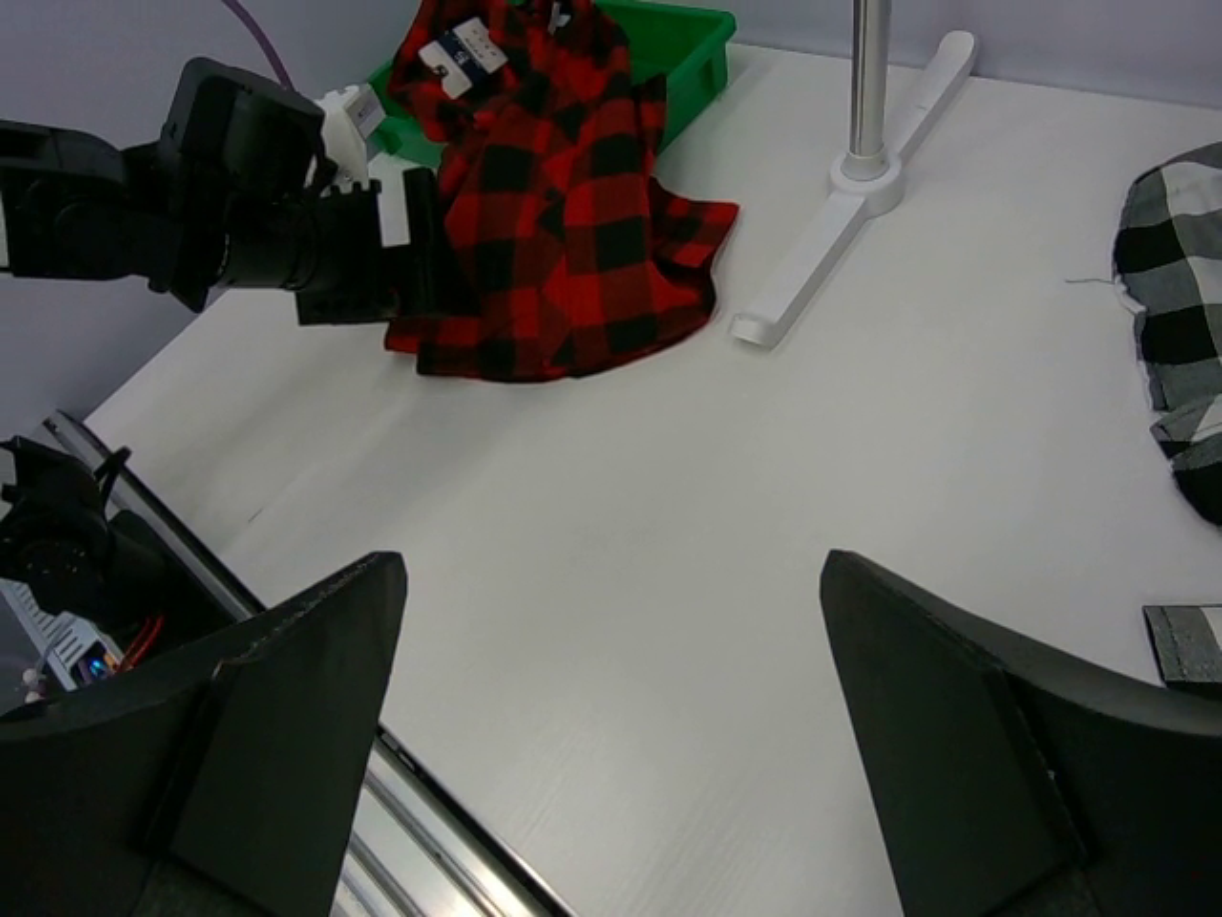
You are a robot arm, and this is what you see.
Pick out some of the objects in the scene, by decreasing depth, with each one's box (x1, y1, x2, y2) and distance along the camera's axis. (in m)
green plastic bin: [369, 0, 735, 166], 0.740 m
white metal stand: [729, 0, 978, 350], 0.576 m
black white plaid cloth: [1113, 143, 1222, 525], 0.486 m

